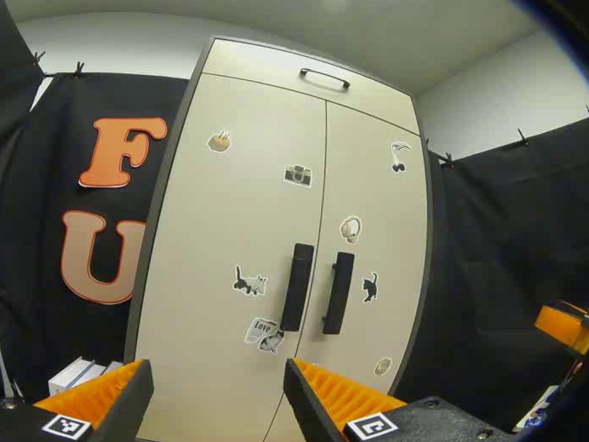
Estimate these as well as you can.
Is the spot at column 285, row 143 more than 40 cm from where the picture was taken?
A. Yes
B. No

A

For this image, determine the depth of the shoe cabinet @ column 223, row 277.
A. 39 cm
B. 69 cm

A

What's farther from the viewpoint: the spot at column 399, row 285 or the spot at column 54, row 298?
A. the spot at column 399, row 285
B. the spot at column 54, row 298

B

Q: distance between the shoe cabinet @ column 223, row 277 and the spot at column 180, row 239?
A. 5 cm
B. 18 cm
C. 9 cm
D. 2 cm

C

